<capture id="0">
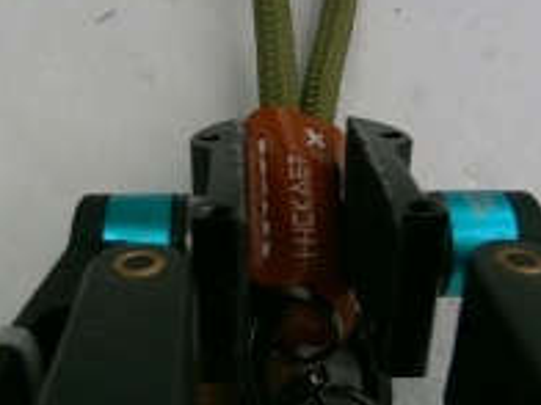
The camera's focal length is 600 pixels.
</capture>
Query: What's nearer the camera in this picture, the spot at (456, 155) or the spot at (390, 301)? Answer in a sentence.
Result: The spot at (390, 301) sits closer.
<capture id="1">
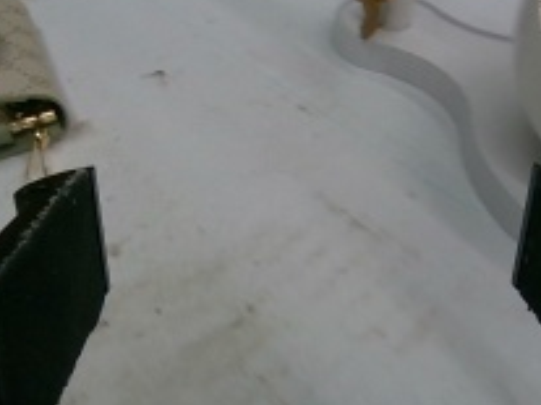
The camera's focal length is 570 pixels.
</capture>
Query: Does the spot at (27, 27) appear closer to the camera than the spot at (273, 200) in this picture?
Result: no
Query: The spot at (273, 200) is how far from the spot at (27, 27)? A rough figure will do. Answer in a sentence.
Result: They're about 16 cm apart.
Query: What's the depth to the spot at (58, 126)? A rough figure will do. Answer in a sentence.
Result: The spot at (58, 126) sits about 25 cm away.
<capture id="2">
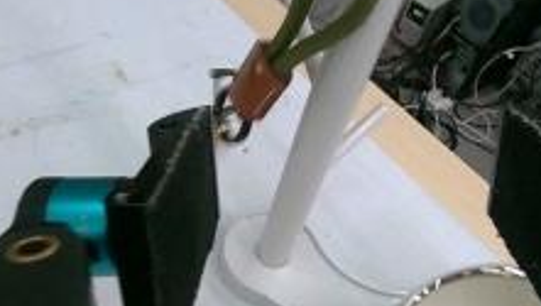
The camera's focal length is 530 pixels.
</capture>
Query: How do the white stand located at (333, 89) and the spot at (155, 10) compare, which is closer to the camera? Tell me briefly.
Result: Going with the white stand located at (333, 89).
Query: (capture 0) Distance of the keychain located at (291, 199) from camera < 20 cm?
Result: yes
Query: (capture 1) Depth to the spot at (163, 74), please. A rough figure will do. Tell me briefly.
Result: 28 cm.
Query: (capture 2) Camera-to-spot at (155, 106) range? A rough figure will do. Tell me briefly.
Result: 38 cm or so.
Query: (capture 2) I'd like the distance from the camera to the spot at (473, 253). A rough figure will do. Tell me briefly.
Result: 35 cm, roughly.
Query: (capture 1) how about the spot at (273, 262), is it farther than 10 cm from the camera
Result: yes
